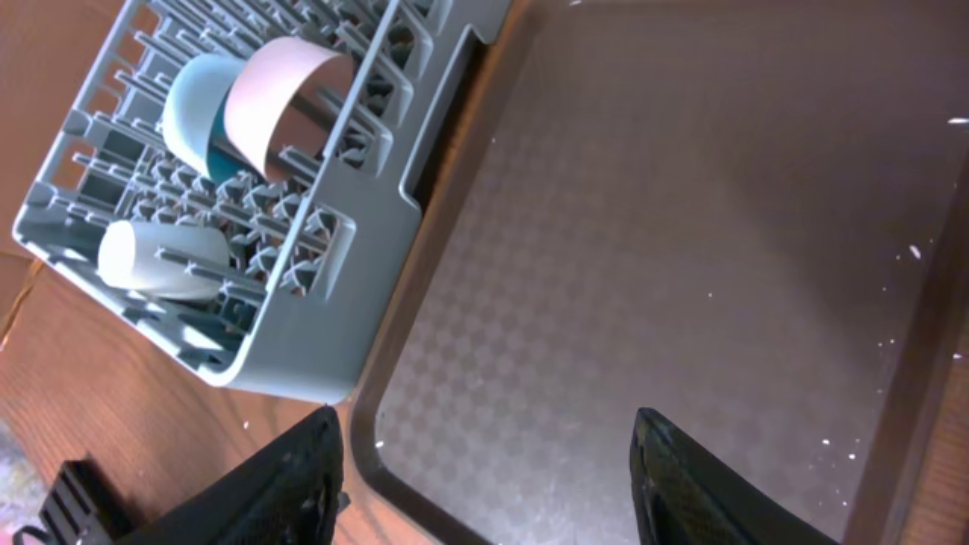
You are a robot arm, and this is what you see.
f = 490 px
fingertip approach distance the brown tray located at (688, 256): 19.1 cm
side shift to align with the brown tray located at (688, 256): right by 12.0 cm
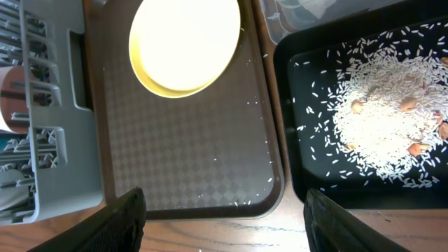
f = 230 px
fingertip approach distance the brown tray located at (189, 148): 21.4 cm
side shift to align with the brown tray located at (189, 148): left by 4.8 cm
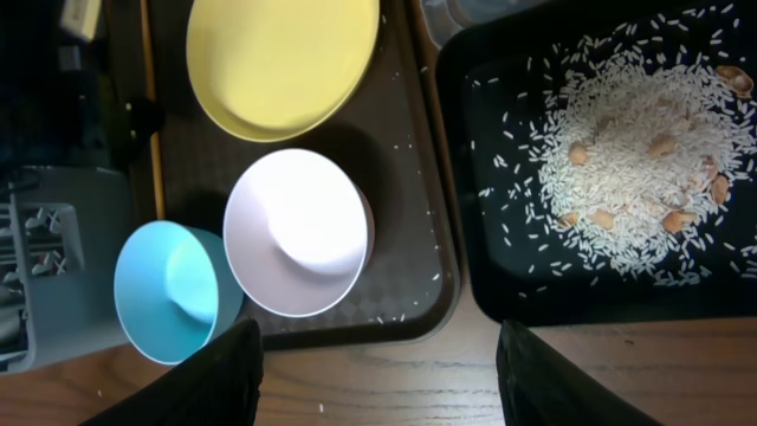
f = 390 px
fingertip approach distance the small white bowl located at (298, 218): 21.4 cm
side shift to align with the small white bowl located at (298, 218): left by 6.4 cm
